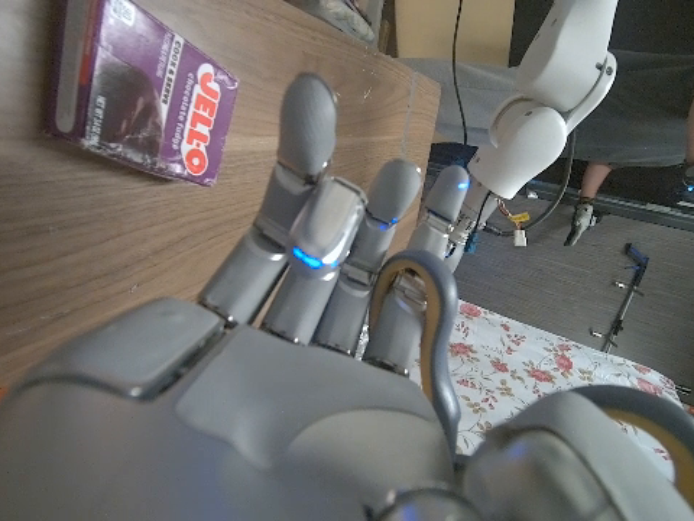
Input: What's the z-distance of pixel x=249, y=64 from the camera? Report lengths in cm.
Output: 29
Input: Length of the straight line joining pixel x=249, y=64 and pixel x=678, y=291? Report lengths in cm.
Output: 222
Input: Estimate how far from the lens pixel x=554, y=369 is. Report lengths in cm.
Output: 98
